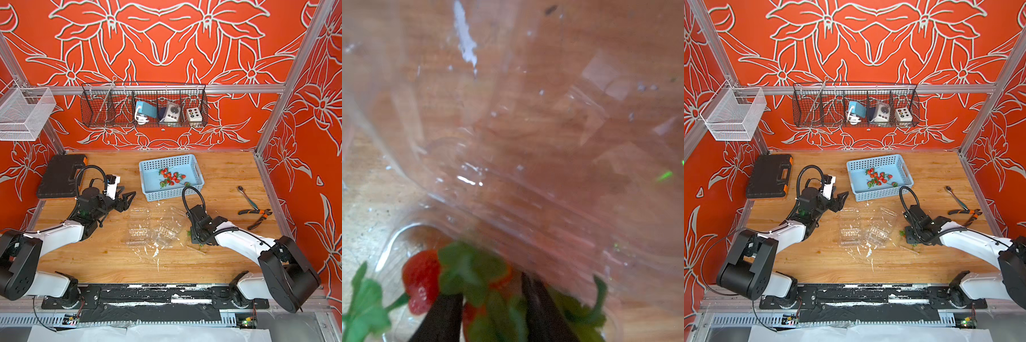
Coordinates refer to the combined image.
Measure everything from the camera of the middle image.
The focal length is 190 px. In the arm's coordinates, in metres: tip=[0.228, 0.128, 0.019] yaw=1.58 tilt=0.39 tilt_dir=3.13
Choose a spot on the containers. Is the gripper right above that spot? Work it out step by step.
Containers: pixel (522, 177)
Where the gripper would land: (495, 266)
Gap right in the picture ≈ 0.013 m
Gap up in the picture ≈ 0.045 m
Picture right, in the arm's axes = (cos(yaw), sin(yaw)) = (cos(1.58), sin(1.58)) = (-0.009, 1.000)
Picture up, in the arm's axes = (-sin(yaw), cos(yaw)) = (-1.000, -0.009)
Move = gap right * picture right + gap up * picture up = 0.013 * (-0.009, 1.000) + 0.045 * (-1.000, -0.009) = (-0.045, 0.013) m
Target = tip + move = (0.228, 0.128) + (-0.045, 0.013) = (0.183, 0.141) m
Distance to move = sqrt((-0.045)^2 + 0.013^2) = 0.047 m
Lined up (within 0.02 m)? 0.047 >= 0.02, so no
